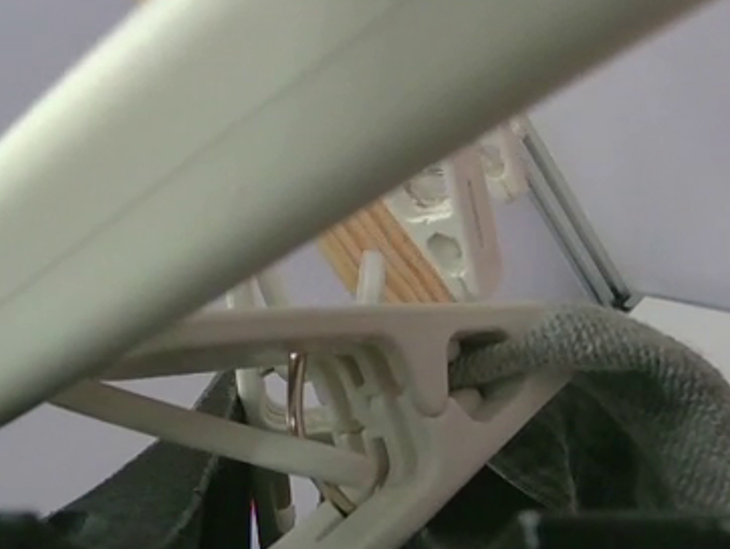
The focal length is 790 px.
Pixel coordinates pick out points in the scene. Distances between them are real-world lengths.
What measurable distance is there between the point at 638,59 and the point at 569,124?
0.13 m

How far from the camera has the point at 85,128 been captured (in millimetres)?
59

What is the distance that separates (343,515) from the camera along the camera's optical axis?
0.09 m

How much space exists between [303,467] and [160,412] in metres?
0.02

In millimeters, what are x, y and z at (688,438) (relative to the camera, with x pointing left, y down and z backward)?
(-42, 21, -104)

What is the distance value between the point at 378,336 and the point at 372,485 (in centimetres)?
1.8

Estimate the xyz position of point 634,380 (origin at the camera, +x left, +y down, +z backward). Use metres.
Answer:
(-0.035, 0.014, -0.106)

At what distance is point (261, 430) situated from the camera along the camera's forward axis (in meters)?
0.09

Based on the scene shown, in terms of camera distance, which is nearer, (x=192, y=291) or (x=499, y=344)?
(x=192, y=291)

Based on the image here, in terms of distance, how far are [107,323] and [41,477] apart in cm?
67.2

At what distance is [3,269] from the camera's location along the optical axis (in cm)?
6.4

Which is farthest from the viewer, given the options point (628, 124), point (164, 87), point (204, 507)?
point (628, 124)

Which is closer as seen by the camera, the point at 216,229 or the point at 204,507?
the point at 216,229

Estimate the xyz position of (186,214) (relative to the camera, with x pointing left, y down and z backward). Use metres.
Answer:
(0.014, -0.005, -0.059)

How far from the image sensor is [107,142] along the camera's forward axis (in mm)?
59

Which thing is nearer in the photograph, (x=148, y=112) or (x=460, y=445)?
(x=148, y=112)

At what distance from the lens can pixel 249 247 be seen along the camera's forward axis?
6.1 centimetres

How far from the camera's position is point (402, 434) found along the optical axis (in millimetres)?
94

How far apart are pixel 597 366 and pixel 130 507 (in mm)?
61

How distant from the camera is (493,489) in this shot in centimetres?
9.1

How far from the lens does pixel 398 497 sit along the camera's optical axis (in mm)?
86

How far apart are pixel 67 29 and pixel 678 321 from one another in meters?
0.62

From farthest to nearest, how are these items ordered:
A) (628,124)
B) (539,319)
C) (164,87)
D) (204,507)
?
(628,124), (539,319), (204,507), (164,87)
